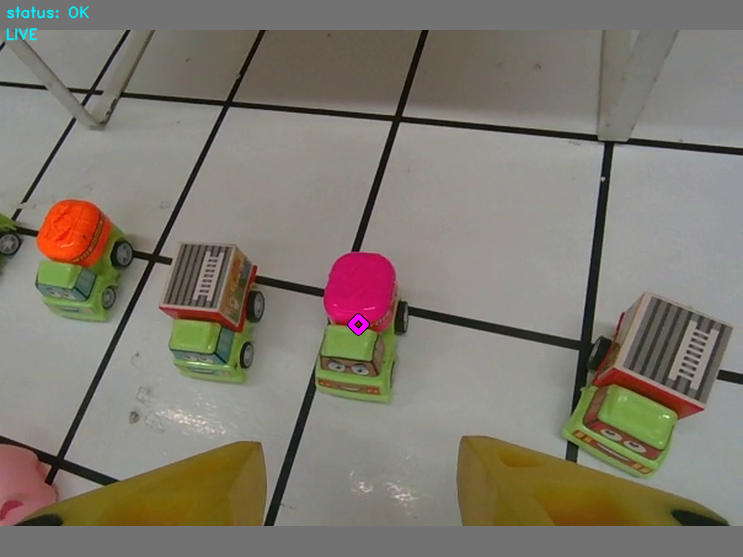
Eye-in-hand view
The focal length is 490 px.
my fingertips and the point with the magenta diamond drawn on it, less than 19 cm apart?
yes
